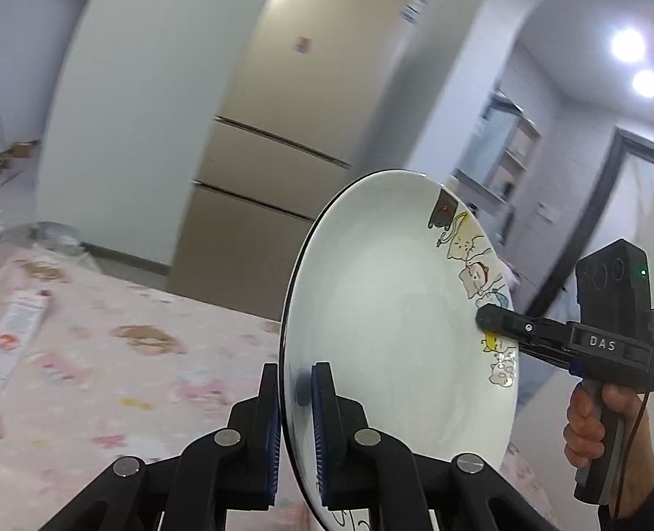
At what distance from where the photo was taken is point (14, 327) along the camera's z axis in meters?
0.26

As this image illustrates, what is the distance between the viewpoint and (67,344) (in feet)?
0.96

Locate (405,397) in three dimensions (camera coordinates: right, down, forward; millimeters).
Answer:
(45, 72, 171)

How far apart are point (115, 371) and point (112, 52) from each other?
164.5cm

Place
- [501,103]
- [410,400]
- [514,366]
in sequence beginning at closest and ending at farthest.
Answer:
1. [410,400]
2. [514,366]
3. [501,103]

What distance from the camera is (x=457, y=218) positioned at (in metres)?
0.21

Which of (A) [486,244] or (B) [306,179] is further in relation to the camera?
(B) [306,179]

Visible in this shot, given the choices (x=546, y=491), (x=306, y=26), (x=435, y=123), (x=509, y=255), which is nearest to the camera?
(x=546, y=491)

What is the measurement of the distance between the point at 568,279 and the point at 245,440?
7.398 ft

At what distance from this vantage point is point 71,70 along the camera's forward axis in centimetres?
108.9

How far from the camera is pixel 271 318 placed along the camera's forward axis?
1.46m

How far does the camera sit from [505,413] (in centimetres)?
19.8

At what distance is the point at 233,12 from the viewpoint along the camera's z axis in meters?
1.23

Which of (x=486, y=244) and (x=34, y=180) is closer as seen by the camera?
(x=486, y=244)

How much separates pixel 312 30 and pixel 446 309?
1.13 meters

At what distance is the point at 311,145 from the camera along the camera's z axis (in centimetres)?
115.5

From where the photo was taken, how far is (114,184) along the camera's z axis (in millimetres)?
1463

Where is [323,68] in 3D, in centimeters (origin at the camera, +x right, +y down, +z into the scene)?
(0.3, -69.6, 102.9)

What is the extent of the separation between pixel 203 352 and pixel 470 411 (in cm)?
33.4

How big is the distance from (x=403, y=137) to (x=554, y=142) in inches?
56.76

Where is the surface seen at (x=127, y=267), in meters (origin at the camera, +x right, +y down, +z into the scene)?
(-1.126, -0.001, 1.650)

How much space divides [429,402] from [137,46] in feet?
5.89

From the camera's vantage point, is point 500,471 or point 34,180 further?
point 34,180
